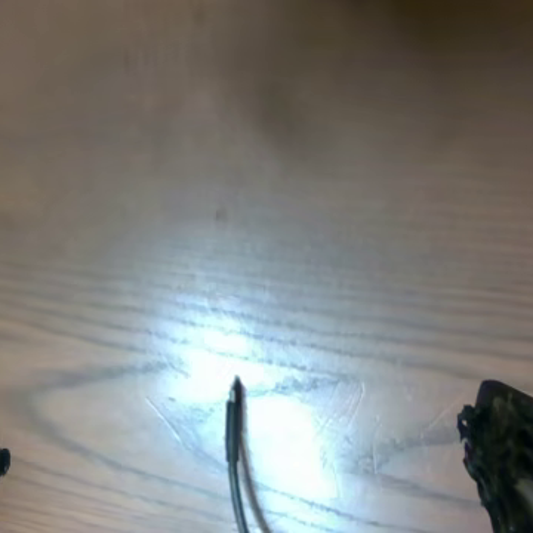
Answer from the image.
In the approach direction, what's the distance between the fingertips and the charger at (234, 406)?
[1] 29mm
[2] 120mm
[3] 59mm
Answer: 2
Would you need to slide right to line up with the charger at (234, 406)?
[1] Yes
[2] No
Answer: 1
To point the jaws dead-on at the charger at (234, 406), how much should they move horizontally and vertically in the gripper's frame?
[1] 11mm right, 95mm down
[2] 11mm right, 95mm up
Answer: 1
